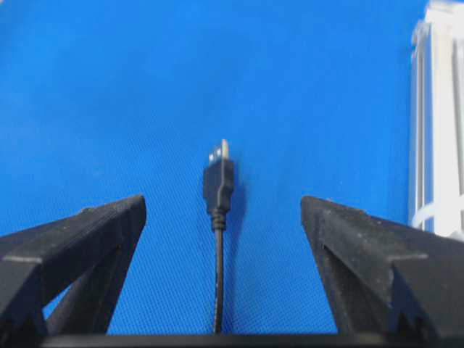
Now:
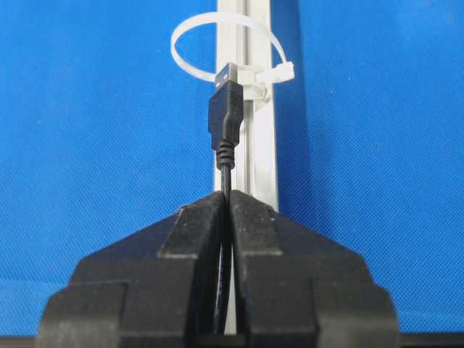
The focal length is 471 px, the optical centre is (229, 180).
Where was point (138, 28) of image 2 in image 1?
[319, 152]
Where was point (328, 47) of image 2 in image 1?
out of view
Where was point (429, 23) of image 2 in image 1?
out of view
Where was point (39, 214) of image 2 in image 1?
out of view
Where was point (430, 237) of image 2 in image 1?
out of view
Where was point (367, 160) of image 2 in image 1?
out of view
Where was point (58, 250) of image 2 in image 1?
out of view
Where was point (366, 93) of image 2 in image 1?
out of view
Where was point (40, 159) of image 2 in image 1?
[195, 296]
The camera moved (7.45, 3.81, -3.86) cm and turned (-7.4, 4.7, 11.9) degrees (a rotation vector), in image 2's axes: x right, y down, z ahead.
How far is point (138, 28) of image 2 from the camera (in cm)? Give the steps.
Same point in image 1: (319, 152)
Lens distortion: small
With the camera's turn undone = (319, 152) rotated by (7.4, -4.7, -11.9) degrees = (267, 77)
Disparity in x = 267 − 138 = 129 px
Pixels from centre = 267 − 229 = 38 px
Depth = (focal length × move right − pixels from centre × move ahead) / disparity = (471 × 7.45 − 38 × (-3.86)) / 129 = (3508.95 − (-146.68)) / 129 = 3655.63 / 129 = 28.3 cm
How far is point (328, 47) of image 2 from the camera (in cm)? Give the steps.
Same point in image 1: out of view, so can't triangulate
Estimated depth ≈ 28.2 cm
